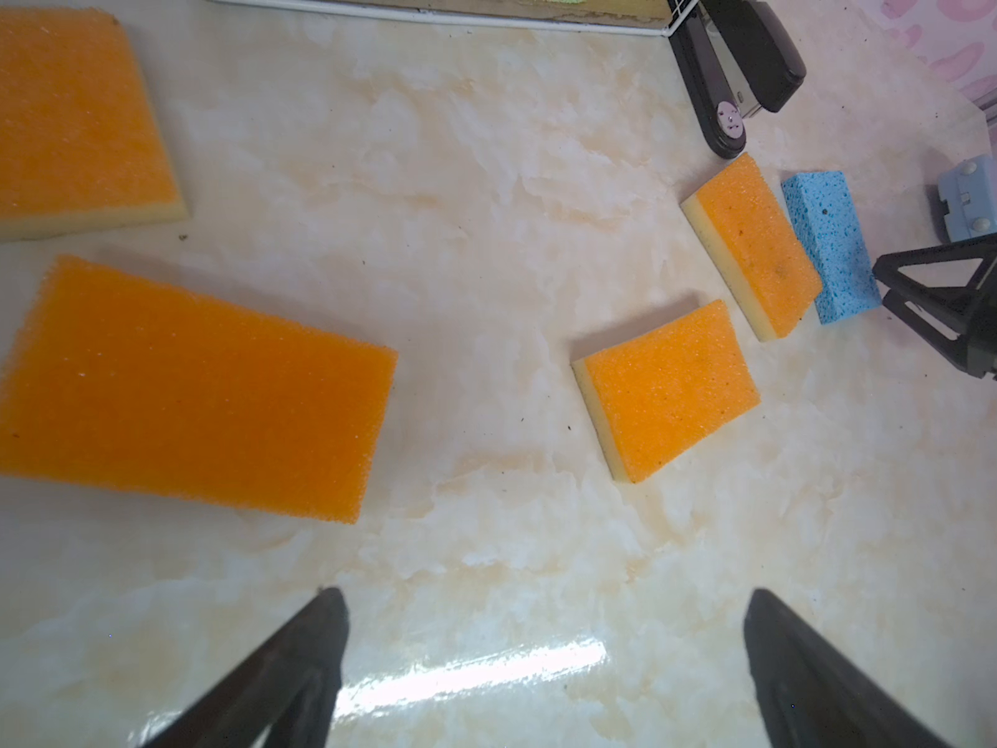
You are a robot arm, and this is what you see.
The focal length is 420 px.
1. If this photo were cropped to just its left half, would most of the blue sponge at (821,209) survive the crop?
no
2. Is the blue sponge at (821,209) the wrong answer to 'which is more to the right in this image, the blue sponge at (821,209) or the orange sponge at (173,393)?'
no
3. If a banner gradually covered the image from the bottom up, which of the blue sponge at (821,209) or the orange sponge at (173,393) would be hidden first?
the orange sponge
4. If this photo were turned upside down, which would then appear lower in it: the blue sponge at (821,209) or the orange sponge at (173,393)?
the blue sponge
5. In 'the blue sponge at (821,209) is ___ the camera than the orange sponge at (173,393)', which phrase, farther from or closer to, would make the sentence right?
farther from
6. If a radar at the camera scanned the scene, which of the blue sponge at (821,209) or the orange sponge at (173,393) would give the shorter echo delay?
the orange sponge
